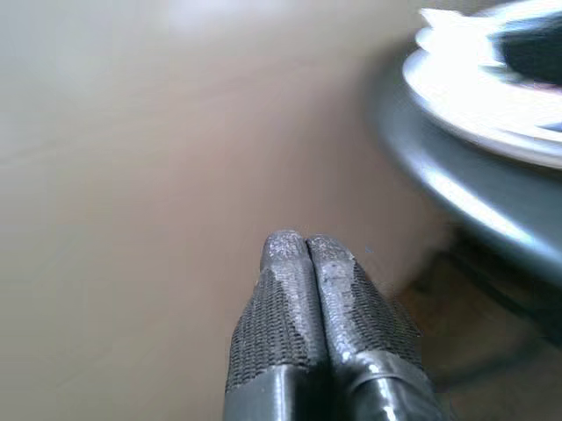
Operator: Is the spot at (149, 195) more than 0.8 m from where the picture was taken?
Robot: No.
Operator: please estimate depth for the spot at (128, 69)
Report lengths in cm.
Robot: I'd estimate 29.7 cm.
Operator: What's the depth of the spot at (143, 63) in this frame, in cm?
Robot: Depth: 30.2 cm.
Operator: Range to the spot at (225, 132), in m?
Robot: 0.385 m, roughly.
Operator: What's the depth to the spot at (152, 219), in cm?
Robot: I'd estimate 37.8 cm.
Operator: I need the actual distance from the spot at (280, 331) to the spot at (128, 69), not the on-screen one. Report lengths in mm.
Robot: Around 302 mm, point to point.
